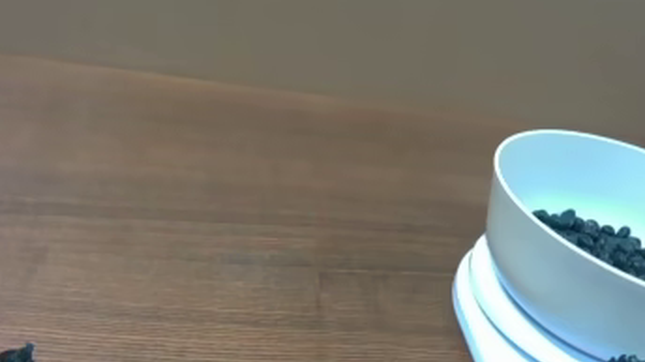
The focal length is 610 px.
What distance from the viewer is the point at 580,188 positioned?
40.0cm

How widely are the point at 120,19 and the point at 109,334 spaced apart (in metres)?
0.351

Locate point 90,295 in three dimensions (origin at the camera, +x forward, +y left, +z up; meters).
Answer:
(0.335, 0.126, -0.062)

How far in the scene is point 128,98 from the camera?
1.774ft

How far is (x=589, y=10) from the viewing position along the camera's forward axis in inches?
23.70

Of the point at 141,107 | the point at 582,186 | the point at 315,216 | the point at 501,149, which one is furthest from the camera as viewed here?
the point at 141,107

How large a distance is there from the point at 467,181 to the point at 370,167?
86 millimetres

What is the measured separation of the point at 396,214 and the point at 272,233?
102 millimetres

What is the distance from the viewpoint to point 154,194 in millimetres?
423

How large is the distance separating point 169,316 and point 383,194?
8.13 inches

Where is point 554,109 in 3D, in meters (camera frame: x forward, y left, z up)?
(0.660, -0.255, 0.078)

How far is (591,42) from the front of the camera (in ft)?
2.034

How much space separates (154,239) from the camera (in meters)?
0.384

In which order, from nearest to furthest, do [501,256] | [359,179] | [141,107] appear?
[501,256] → [359,179] → [141,107]

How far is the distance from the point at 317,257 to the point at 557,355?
158mm

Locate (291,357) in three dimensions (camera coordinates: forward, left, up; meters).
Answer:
(0.322, 0.016, -0.093)

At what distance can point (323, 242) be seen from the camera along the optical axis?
0.412m

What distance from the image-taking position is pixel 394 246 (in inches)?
16.62

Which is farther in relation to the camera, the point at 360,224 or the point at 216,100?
the point at 216,100

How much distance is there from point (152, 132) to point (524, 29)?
376mm

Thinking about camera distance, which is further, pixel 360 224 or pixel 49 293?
pixel 360 224

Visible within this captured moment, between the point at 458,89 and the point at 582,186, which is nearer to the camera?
the point at 582,186

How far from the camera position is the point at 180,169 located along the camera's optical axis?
0.457 m
